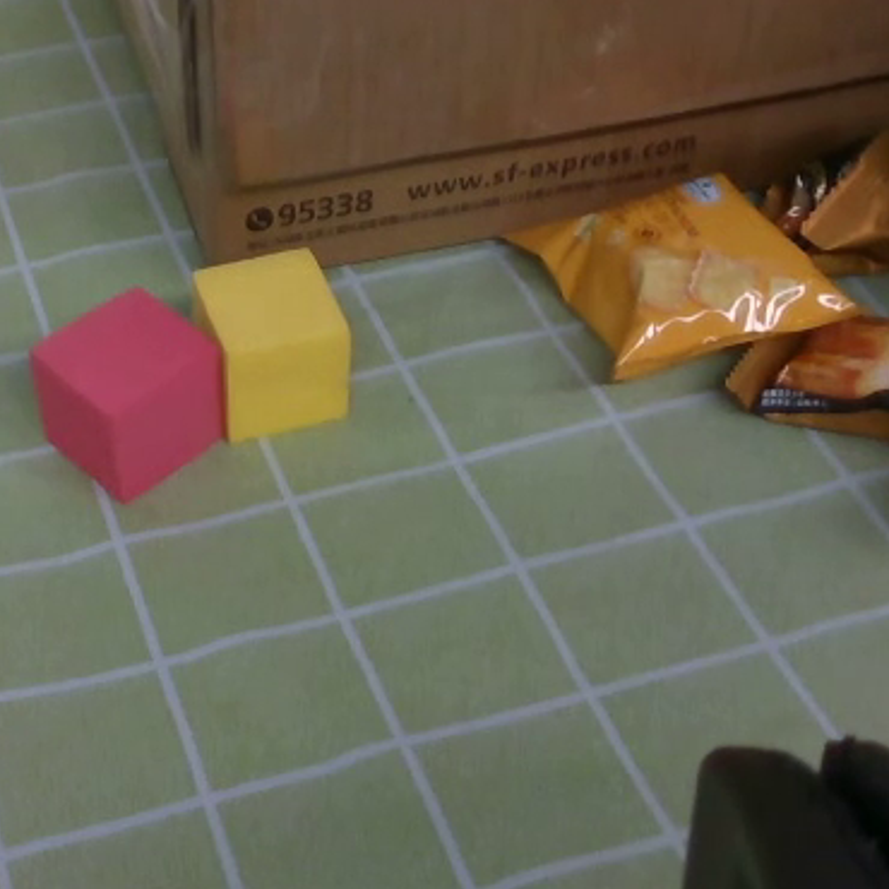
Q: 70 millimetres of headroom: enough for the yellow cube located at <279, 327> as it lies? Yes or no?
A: yes
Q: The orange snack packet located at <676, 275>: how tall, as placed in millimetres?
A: It stands 31 millimetres high.
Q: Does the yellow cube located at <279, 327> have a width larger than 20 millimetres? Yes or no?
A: yes
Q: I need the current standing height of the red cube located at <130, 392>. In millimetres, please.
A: It's 38 millimetres tall.
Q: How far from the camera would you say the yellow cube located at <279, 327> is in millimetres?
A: Roughly 400 millimetres from the viewpoint.
